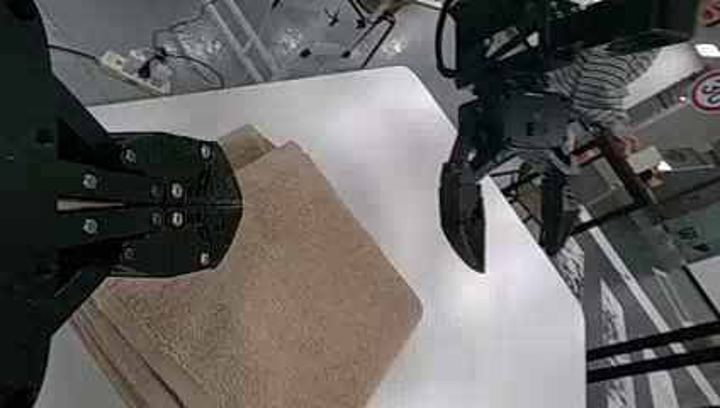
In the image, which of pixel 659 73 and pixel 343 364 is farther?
pixel 659 73

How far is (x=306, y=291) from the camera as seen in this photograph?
23.4 centimetres

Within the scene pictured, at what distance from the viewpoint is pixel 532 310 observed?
0.563 metres

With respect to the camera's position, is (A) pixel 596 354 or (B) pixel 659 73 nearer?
(A) pixel 596 354

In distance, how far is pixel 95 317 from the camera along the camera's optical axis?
17.3 cm

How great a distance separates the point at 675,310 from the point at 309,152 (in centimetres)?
739.2

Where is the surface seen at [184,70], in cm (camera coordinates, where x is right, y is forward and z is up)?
(-68.6, 138.6, 49.9)

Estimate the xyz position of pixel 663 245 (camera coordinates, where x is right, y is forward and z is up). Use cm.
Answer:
(616.0, 756.2, -89.5)

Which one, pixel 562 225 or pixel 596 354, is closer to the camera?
pixel 562 225

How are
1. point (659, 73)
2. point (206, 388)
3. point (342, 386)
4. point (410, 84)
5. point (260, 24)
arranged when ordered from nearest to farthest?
point (206, 388) < point (342, 386) < point (410, 84) < point (260, 24) < point (659, 73)

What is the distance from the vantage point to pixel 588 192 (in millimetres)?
5024

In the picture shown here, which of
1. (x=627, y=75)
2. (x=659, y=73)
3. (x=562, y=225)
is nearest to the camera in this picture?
(x=562, y=225)

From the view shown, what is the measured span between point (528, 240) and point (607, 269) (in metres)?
4.292

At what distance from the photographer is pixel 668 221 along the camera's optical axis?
796.0cm

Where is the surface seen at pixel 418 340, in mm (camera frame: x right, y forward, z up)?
(52, 364, -137)

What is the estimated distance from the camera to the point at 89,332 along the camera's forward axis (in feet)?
0.578

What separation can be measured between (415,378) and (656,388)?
13.985ft

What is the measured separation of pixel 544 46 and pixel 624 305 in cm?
468.2

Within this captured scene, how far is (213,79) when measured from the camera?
1468 mm

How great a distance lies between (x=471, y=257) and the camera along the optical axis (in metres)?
0.306

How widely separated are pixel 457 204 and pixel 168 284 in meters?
0.205

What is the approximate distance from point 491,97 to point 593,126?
1535 millimetres

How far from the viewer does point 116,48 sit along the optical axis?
1.229m
